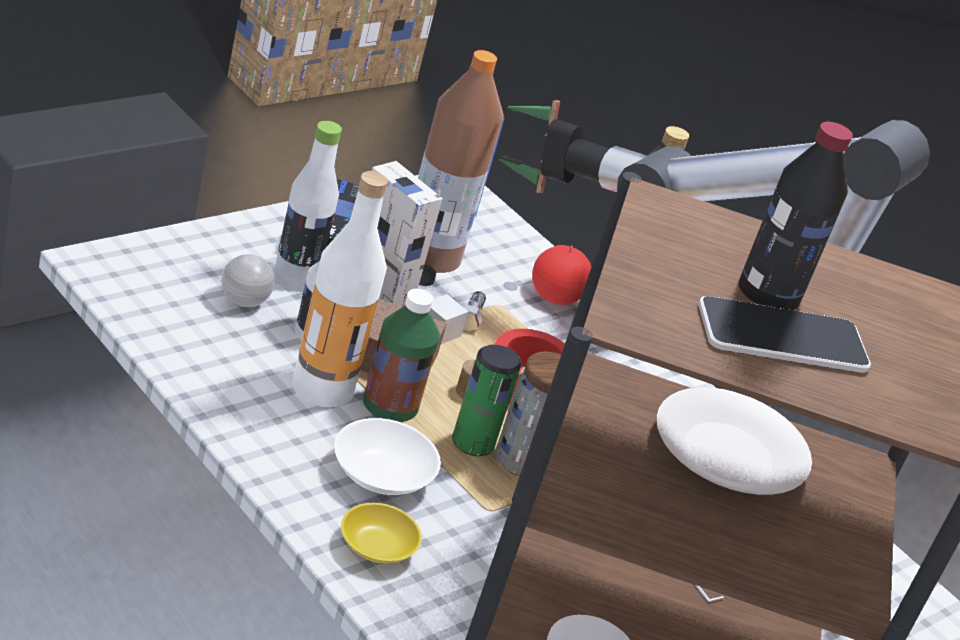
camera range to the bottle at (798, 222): 1.57 m
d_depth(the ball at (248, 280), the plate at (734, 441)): 0.33 m
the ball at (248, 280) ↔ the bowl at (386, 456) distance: 0.30 m
